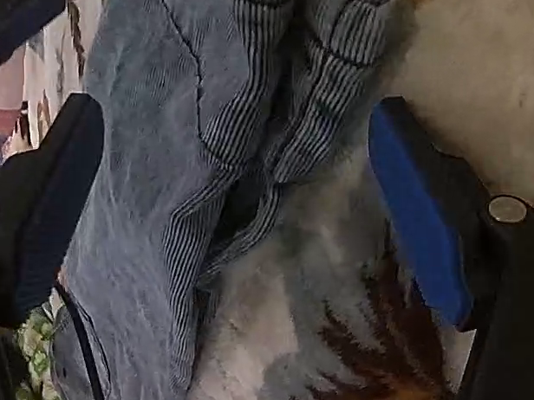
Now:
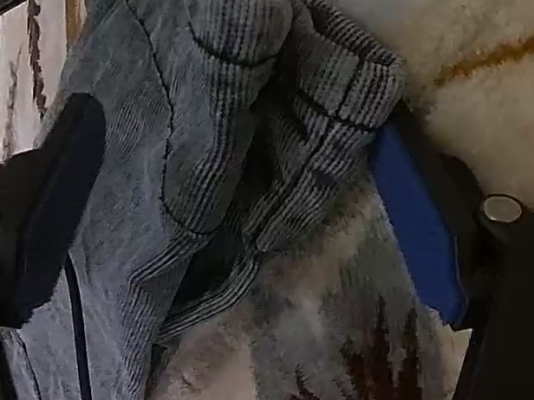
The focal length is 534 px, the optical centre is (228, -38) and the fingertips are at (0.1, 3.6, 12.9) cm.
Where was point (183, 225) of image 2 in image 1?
[220, 158]
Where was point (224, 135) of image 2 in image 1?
[257, 69]
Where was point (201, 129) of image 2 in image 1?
[232, 70]
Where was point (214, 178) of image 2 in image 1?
[249, 110]
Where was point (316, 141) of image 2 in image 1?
[316, 73]
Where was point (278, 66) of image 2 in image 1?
[297, 4]
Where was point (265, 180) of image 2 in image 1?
[284, 111]
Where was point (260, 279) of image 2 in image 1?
[285, 213]
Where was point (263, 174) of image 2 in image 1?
[284, 104]
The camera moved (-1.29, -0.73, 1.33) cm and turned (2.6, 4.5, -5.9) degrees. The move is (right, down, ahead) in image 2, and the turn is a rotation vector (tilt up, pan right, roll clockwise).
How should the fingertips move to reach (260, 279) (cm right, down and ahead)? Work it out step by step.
Match in image 1: (285, 213)
Lens distortion: noticeable, but triangulation still works here
With the camera's turn undone = (285, 213) rotated by (-2.6, -4.5, 5.9) degrees = (216, 245)
Disparity in x = 216 - 260 = -44 px
Pixels from centre = 216 - 228 = -12 px
Depth = (focal length * move right - pixels from centre * move ahead) / disparity = (534 * (-1.29) - (-12) * 1.33) / (-44) = (-688.86 - (-15.96)) / (-44) = -672.9 / (-44) = 15.3 cm
Right of the camera: about 1.0 cm
Down from the camera: about 10.4 cm
From the fingertips = (right, down, depth) - fingertips = (1.0, 10.4, 15.3) - (0.1, 3.6, 12.9) = (0.9, 6.8, 2.4) cm
Would the fingertips close on that exact spot? no
